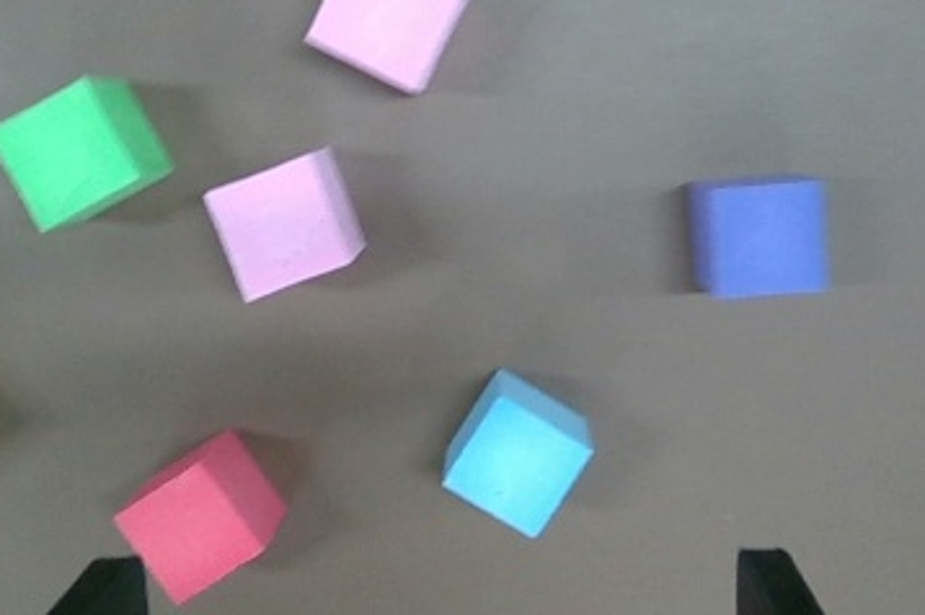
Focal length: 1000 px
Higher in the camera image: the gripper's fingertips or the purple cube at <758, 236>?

The purple cube at <758, 236> is higher in the camera image.

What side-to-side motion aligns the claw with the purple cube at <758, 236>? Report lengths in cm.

Probably 14.6 cm right.

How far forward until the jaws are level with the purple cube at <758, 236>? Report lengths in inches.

About 14.5 in.

